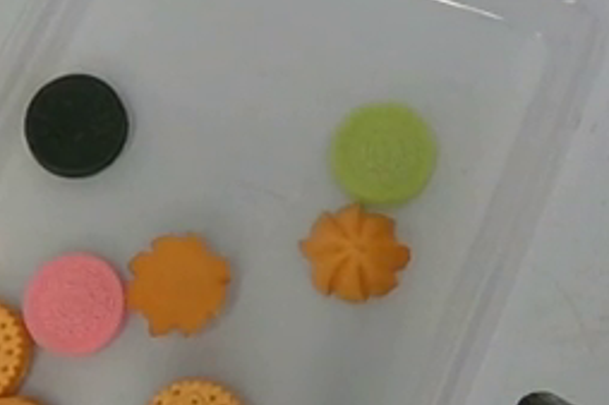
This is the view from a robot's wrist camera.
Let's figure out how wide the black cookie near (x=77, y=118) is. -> Approximately 4.6 cm
